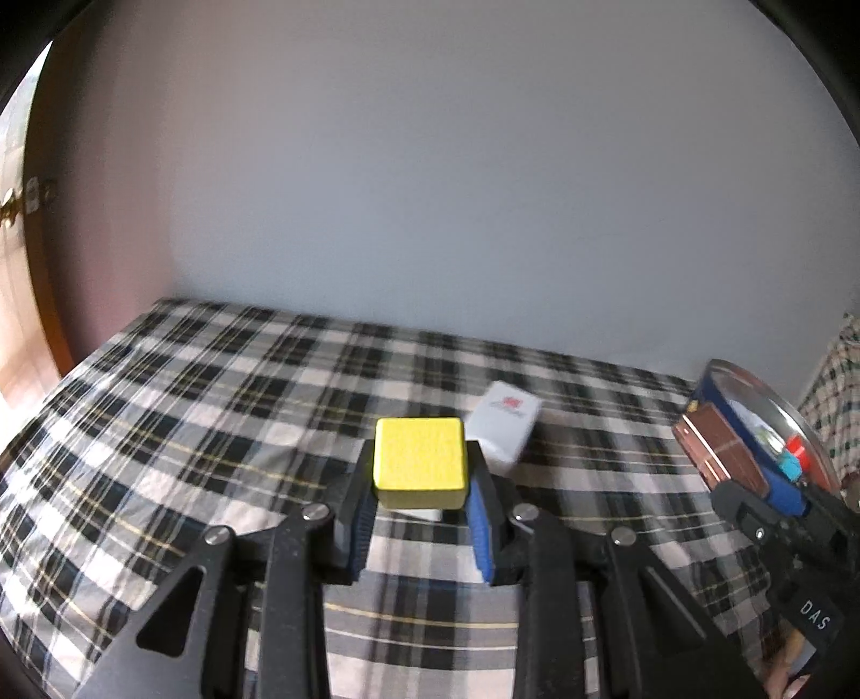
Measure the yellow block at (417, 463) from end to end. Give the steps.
Real size: about 2.8 cm
Endpoints: (373, 463), (466, 463)
Size in the image = 466 - 373 = 93 px
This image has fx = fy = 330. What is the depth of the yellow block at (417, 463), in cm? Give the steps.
Distance = focal length * real size / size in the image = 330 * 2.8 / 93 = 9.9 cm
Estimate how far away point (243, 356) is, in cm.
27.2
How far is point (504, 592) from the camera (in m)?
0.136
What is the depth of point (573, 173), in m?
0.268
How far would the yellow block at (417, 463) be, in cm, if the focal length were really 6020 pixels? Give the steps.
Distance = focal length * real size / size in the image = 6020 * 2.8 / 93 = 181.2 cm
